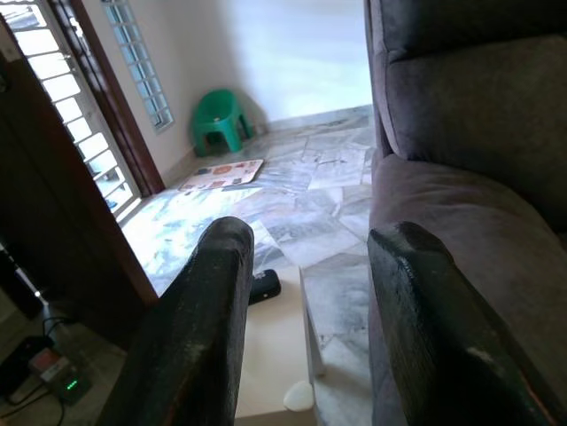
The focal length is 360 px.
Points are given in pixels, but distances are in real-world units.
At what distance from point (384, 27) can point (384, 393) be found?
0.585m

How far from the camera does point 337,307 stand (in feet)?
3.770

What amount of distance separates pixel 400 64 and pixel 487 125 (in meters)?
0.180

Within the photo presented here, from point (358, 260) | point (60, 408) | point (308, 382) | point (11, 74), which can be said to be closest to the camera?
point (308, 382)

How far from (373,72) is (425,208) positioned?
317mm

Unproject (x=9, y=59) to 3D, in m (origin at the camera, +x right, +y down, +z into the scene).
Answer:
(-0.497, -0.276, 0.635)

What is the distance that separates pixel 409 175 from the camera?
62.0cm

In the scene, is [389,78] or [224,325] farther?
[389,78]

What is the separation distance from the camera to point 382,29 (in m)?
0.631

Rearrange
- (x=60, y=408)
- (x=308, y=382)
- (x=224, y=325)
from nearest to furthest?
(x=224, y=325) < (x=308, y=382) < (x=60, y=408)

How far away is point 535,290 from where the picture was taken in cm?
35.5

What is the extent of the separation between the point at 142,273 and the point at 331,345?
55.7 centimetres

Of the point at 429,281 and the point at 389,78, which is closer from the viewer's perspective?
the point at 429,281

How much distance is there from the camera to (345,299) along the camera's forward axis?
1167mm

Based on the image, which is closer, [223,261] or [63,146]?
[223,261]

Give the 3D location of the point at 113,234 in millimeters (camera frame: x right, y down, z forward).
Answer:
(-382, 44, 786)

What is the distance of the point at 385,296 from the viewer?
89 mm

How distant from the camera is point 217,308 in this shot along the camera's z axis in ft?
0.201

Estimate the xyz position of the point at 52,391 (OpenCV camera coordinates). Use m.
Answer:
(-0.682, 0.514, 1.037)

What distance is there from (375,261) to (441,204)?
46.3cm

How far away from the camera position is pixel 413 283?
0.226 feet

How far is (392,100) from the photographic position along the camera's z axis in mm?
649

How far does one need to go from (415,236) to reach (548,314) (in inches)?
13.10
